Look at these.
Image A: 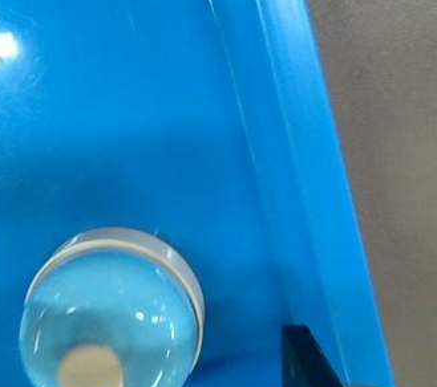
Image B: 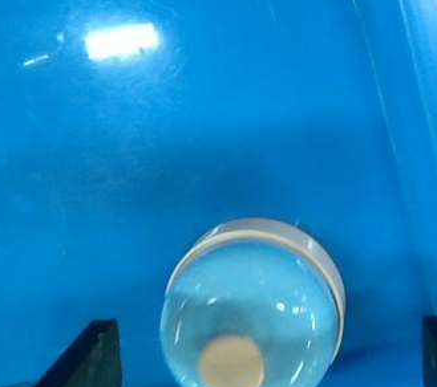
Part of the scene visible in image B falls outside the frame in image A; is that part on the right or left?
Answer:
left
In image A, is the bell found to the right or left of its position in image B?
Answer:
left
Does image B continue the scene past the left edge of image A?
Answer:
yes
